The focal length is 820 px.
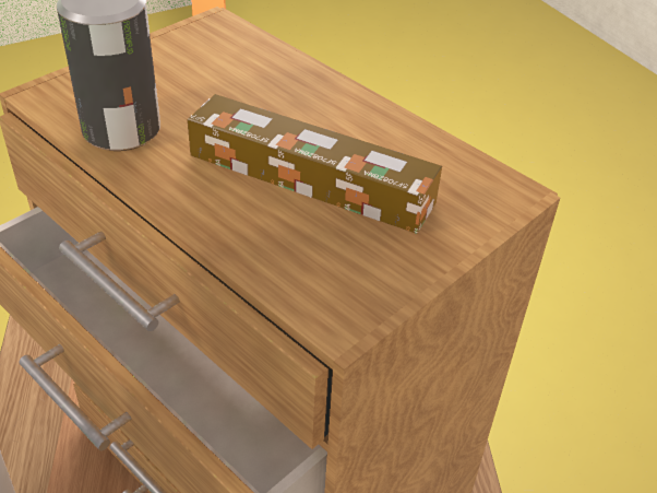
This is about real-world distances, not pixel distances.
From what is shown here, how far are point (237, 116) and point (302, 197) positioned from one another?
0.085m

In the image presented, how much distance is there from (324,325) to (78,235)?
290mm

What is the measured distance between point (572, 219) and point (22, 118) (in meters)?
2.382

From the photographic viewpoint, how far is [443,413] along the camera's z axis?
733mm

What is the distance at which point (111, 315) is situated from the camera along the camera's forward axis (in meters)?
0.807

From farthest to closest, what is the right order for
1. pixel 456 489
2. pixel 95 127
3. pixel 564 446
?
1. pixel 564 446
2. pixel 456 489
3. pixel 95 127

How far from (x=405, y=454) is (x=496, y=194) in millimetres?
237

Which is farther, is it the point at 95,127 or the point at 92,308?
the point at 92,308

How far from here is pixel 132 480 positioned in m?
1.013

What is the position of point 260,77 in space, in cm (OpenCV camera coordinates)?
(-6.5, -16.0, 77.9)

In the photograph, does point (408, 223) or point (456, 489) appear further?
point (456, 489)

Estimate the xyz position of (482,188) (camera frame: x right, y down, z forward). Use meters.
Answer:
(0.126, -0.047, 0.670)

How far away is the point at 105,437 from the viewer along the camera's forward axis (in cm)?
65.3

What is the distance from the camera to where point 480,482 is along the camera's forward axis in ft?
3.379

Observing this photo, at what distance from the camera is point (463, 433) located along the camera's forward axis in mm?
814

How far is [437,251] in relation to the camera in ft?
2.010

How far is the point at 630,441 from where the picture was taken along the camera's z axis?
85.86 inches
